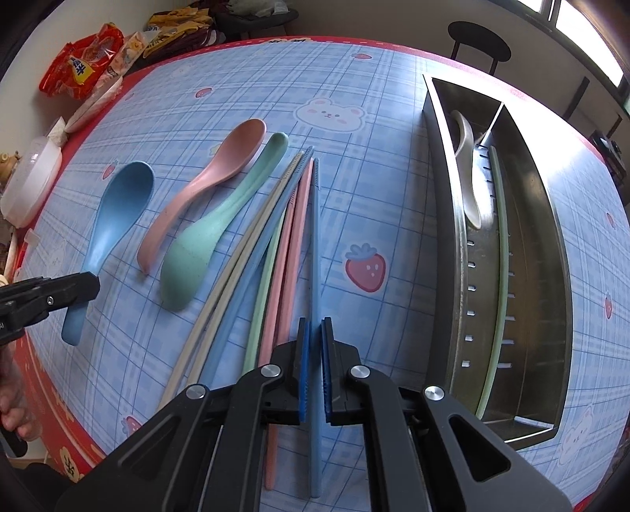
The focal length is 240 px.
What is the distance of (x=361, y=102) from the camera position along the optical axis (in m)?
0.202

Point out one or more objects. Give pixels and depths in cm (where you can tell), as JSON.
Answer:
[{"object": "steel utensil tray", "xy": [452, 220], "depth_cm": 10.9}, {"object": "green chopstick", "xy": [504, 252], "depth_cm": 13.2}, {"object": "white spoon", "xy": [466, 173], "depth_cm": 14.7}, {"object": "blue chopstick", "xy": [315, 256], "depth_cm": 14.7}, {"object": "blue plaid cloth", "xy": [354, 98], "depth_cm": 20.5}, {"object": "white container", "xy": [28, 177]}]

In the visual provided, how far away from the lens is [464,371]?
11.4 centimetres

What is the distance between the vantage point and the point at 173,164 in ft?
0.634

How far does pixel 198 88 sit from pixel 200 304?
30.7 cm

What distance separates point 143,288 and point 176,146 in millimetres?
151

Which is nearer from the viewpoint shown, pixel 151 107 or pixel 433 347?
pixel 433 347

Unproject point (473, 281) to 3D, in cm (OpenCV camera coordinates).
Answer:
(10.4, 1.3, 13.2)

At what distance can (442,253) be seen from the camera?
0.127m

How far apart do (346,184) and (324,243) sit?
0.159 feet

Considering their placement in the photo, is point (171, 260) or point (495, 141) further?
point (495, 141)

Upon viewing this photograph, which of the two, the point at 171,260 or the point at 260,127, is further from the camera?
the point at 260,127

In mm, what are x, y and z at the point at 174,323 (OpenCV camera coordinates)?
(-93, 42, 140)

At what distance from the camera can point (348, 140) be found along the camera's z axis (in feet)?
0.596

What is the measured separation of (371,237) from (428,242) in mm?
39

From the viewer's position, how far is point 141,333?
13.9cm

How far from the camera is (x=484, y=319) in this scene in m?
0.123

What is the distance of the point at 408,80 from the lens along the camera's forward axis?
21.9 centimetres
